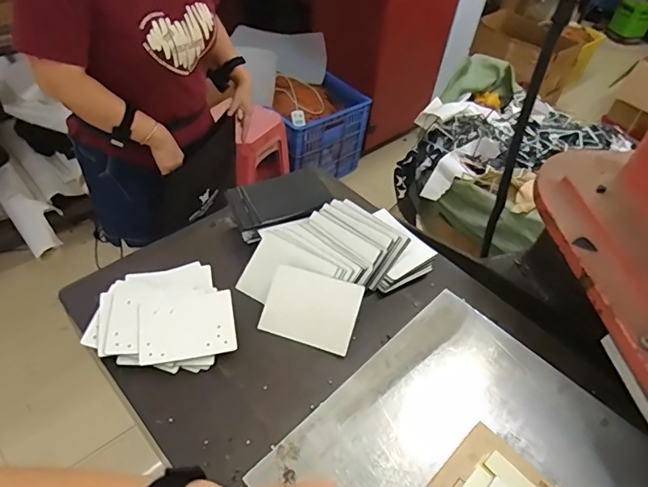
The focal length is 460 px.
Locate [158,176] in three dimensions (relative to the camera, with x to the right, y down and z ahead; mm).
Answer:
(-392, -159, 1088)

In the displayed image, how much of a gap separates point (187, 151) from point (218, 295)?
2.116 ft

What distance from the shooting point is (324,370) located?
20.12 inches

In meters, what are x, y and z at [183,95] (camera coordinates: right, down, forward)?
(-0.315, -0.332, 1.031)

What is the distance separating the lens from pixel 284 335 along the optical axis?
1.750 ft

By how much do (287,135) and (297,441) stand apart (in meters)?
1.60

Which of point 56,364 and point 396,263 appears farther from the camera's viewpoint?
point 56,364

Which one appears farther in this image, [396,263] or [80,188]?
[80,188]

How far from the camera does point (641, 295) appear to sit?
18.29 inches

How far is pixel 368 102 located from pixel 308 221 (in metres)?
1.57

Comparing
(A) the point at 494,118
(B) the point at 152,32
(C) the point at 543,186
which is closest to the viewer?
(C) the point at 543,186

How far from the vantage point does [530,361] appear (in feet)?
1.69

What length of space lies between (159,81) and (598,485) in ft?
3.25

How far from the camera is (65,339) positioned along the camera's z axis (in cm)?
150.1

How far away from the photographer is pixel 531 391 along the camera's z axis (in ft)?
1.60

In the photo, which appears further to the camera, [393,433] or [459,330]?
[459,330]

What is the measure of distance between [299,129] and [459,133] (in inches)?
33.54

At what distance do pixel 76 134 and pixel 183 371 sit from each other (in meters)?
0.70

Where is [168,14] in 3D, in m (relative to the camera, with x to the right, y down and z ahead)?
(-0.305, -0.451, 0.905)

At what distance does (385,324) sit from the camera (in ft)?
1.84

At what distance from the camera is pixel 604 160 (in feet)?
2.06

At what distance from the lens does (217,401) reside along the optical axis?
1.565ft

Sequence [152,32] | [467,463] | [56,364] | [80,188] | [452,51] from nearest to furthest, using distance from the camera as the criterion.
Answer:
[467,463]
[152,32]
[56,364]
[80,188]
[452,51]
